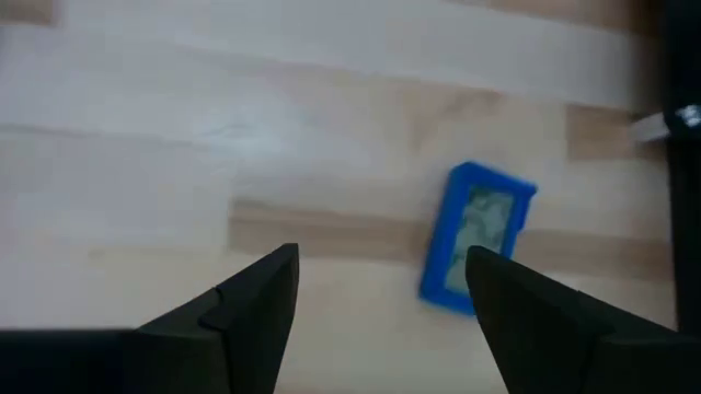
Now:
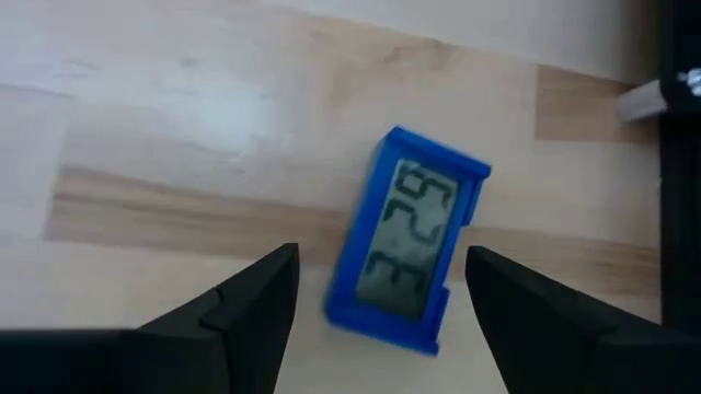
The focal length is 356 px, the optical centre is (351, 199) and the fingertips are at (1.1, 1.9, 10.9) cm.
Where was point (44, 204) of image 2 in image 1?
[224, 225]
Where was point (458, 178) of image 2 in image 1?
[512, 197]
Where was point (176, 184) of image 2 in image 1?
[313, 207]
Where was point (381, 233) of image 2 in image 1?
[460, 239]
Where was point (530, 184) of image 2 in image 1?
[566, 195]
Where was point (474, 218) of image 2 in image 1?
[526, 224]
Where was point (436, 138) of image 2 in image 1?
[494, 166]
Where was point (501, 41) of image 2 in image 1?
[536, 86]
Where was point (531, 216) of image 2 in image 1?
[568, 219]
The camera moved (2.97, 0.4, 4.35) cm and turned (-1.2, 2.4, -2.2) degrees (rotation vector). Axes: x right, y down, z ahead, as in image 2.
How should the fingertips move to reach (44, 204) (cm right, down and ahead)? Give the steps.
Same point in image 1: (224, 225)
Lens distortion: small
Without the rotation = (224, 225) rotated by (1.2, -2.4, 2.2) degrees = (206, 213)
Shift in x = 206 - 44 = 162 px
Pixels from centre = 206 - 351 = -145 px
Depth = (focal length · move right - pixels from centre · move ahead) / shift = (356 · 2.97 - (-145) · 4.35) / 162 = (1057.32 - (-630.75)) / 162 = 1688.07 / 162 = 10.4 cm
Right of the camera = (x - centre x) · depth / focal length = (44 - 351) · 10.4 / 356 = -9.0 cm
Down from the camera = (y - centre y) · depth / focal length = (204 - 199) · 10.4 / 356 = 0.1 cm
From the fingertips = (right, down, depth) - fingertips = (-9.0, 0.1, 10.4) - (1.1, 1.9, 10.9) = (-10.1, -1.8, -0.5) cm
If I closed now, would that point be between the fingertips? no
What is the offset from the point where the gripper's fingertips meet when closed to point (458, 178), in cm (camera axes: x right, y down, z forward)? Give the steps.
Same point in image 1: (512, 197)
Lens distortion: small
Without the rotation = (512, 197) rotated by (1.2, -2.4, 2.2) degrees = (494, 195)
Shift in x = 494 - 458 = 36 px
Pixels from centre = 494 - 351 = 143 px
Depth = (focal length · move right - pixels from centre · move ahead) / shift = (356 · 2.97 - 143 · 4.35) / 36 = (1057.32 - 622.05) / 36 = 435.27 / 36 = 12.1 cm
Right of the camera = (x - centre x) · depth / focal length = (458 - 351) · 12.1 / 356 = 3.6 cm
Down from the camera = (y - centre y) · depth / focal length = (178 - 199) · 12.1 / 356 = -0.7 cm
From the fingertips = (right, down, depth) - fingertips = (3.6, -0.7, 12.1) - (1.1, 1.9, 10.9) = (2.5, -2.6, 1.2) cm
If I closed now, would that point be between the fingertips? no
